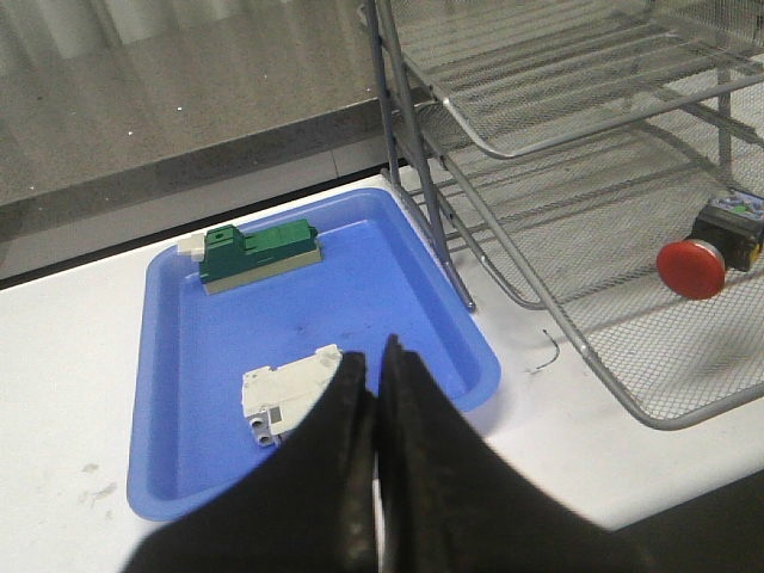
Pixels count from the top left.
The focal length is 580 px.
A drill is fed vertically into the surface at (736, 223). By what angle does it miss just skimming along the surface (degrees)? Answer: roughly 83 deg
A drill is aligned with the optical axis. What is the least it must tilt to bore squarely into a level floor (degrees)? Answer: roughly 51 deg
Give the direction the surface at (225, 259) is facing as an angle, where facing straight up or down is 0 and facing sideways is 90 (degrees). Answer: roughly 85 deg
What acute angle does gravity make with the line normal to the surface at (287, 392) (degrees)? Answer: roughly 1 deg
